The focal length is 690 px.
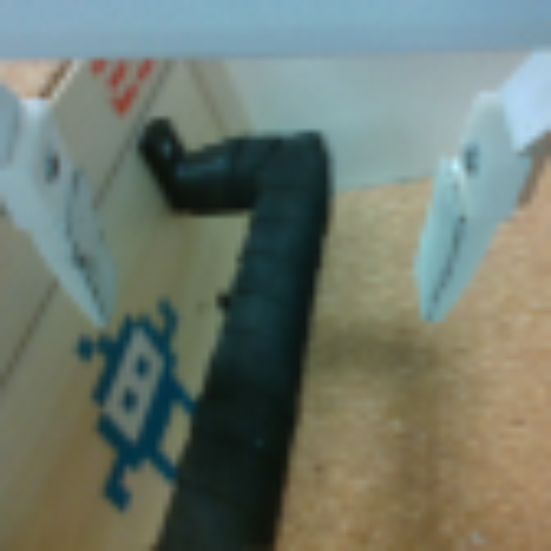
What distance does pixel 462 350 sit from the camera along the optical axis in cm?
38.2

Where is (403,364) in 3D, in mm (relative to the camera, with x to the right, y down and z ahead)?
(68, 49, 387)

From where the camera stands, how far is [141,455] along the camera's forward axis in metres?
0.272

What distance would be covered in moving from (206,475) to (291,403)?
36 millimetres

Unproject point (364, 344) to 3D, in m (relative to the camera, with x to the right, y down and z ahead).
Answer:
(0.048, 0.040, 0.404)

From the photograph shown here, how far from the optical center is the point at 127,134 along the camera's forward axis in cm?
29.3

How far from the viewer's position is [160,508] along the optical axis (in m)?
0.281

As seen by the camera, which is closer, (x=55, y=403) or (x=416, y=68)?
(x=55, y=403)

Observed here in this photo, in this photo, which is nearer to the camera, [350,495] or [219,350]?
[219,350]

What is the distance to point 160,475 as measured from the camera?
283 millimetres

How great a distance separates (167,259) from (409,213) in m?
0.216

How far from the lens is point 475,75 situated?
1.410 feet

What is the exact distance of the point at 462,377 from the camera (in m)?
0.370

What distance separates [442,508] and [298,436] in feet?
0.281

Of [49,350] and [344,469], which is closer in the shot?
[49,350]

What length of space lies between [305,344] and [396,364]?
0.558 ft

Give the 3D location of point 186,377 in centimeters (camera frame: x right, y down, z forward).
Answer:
(-4.3, 4.5, 31.1)

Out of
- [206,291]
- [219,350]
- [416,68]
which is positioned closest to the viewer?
[219,350]

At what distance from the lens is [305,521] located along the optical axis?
13.35 inches

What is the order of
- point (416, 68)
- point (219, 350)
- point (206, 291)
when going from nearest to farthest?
point (219, 350)
point (206, 291)
point (416, 68)

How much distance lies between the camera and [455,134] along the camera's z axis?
18.05 inches

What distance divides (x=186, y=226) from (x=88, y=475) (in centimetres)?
12.7

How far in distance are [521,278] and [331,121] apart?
0.160 meters
